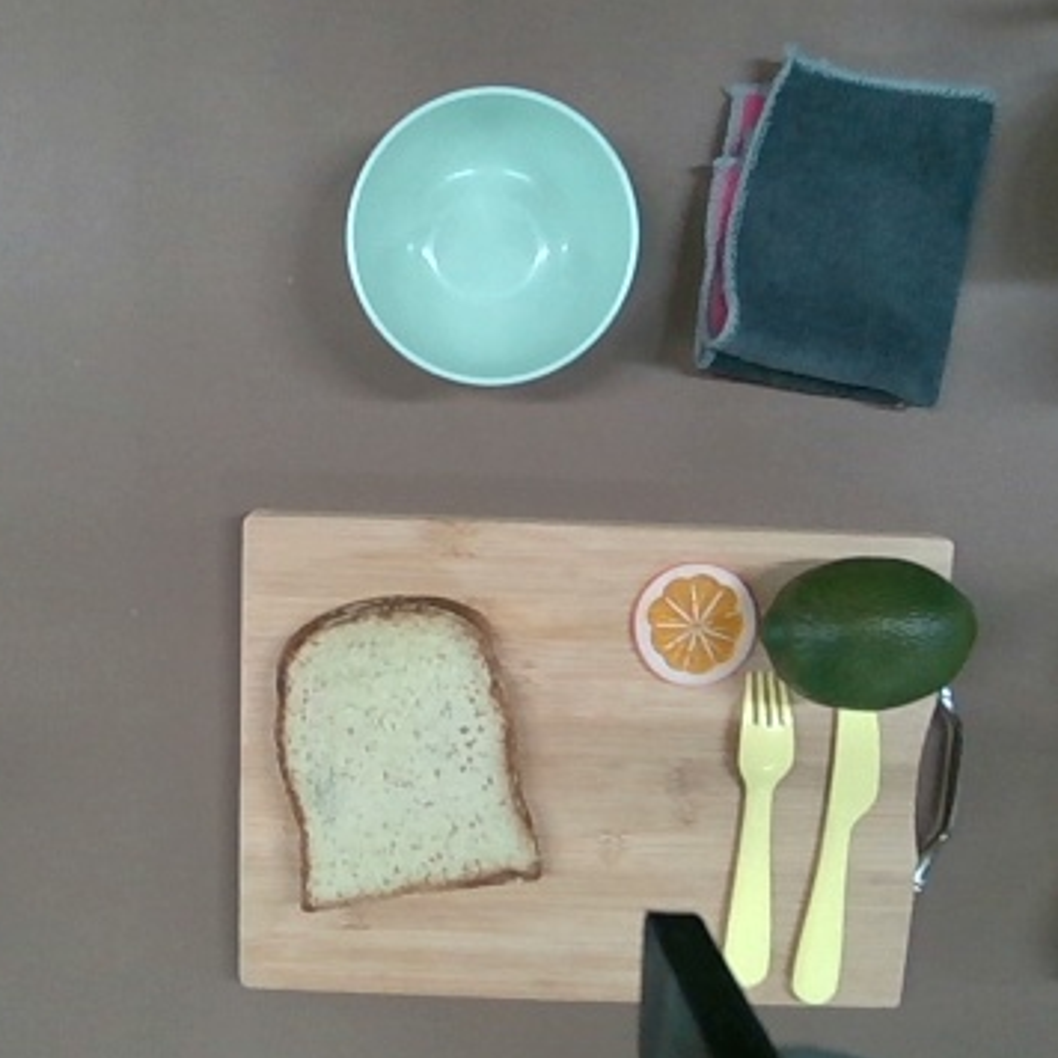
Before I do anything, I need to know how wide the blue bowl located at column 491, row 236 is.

It's about 12.2 cm across.

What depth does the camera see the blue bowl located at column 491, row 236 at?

Roughly 51.4 cm from the viewpoint.

